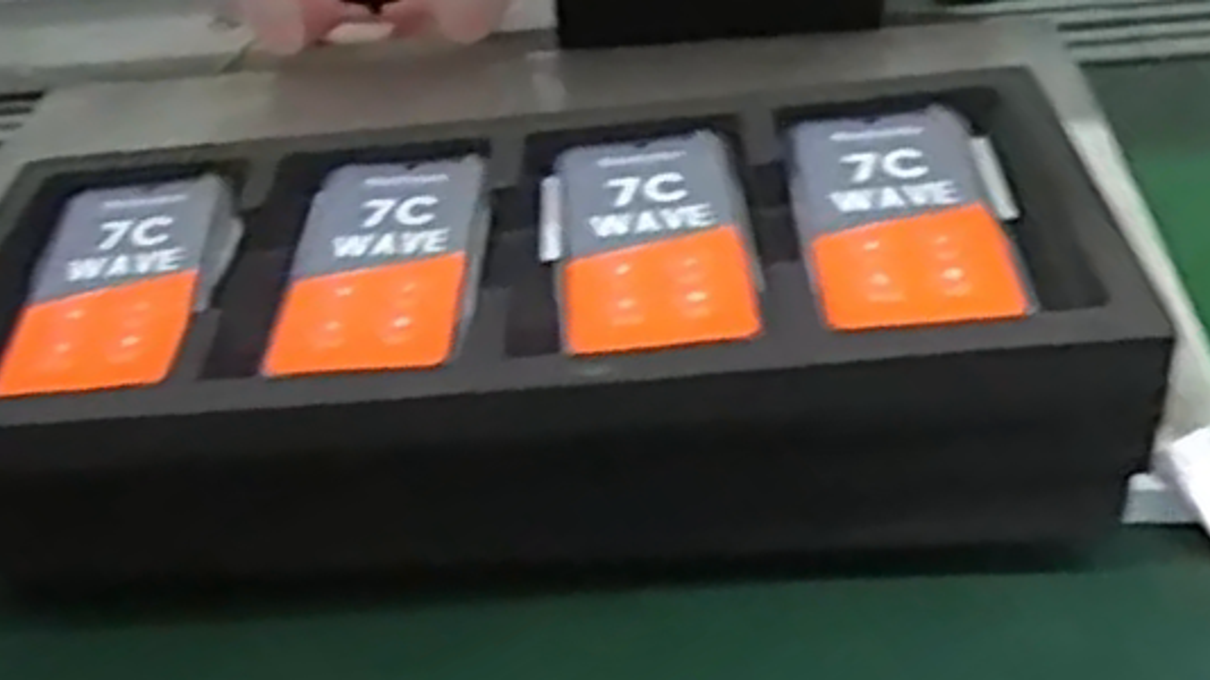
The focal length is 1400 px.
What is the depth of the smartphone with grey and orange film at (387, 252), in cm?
59.8
